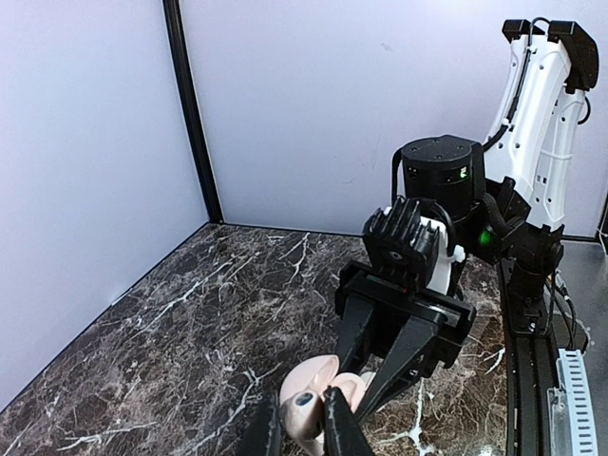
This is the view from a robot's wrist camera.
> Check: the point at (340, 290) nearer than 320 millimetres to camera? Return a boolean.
True
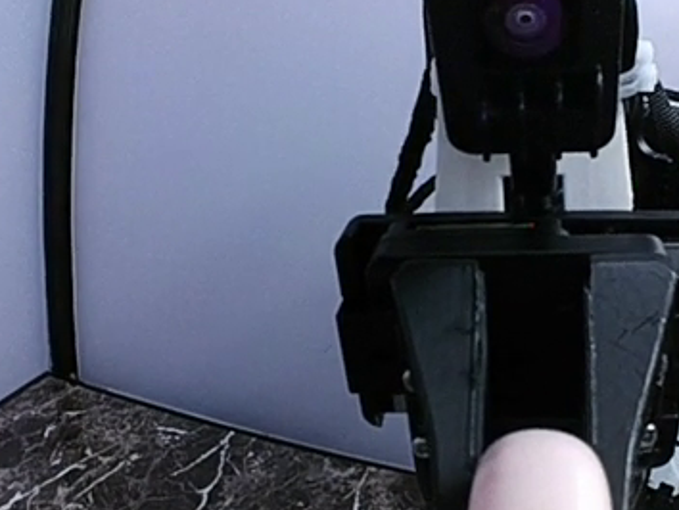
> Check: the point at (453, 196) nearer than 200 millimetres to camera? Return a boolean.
True
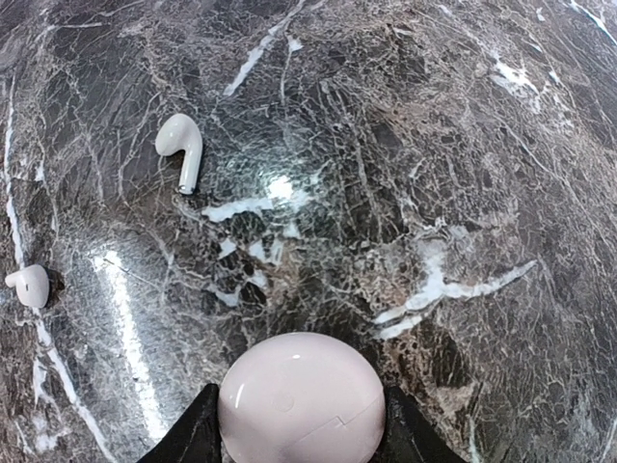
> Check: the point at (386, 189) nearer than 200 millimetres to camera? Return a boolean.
True
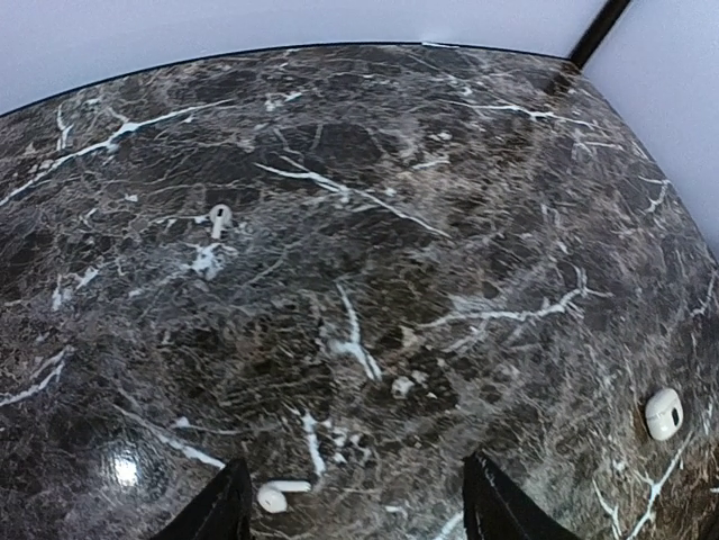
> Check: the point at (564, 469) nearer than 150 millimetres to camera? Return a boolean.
False
